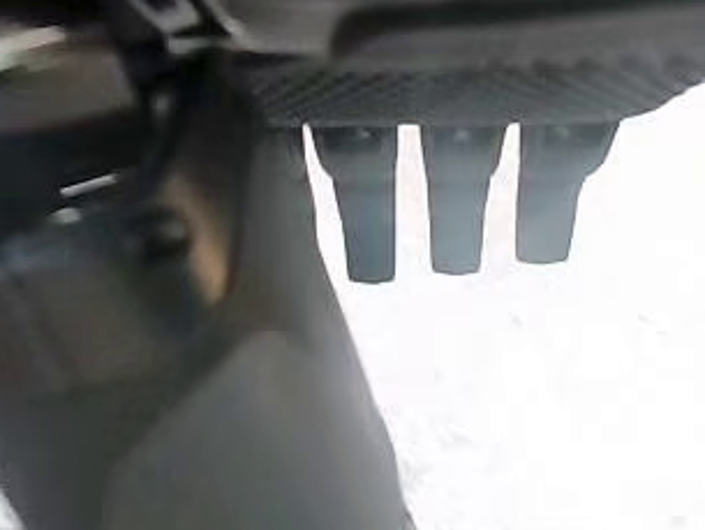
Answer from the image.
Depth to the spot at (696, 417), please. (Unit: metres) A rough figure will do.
0.50 metres
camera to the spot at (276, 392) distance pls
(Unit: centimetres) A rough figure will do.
6 centimetres
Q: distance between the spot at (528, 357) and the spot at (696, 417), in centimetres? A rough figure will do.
13 centimetres
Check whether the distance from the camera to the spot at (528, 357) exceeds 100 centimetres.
no
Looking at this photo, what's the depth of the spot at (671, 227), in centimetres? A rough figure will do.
60 centimetres
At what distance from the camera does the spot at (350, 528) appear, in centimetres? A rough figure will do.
7 centimetres
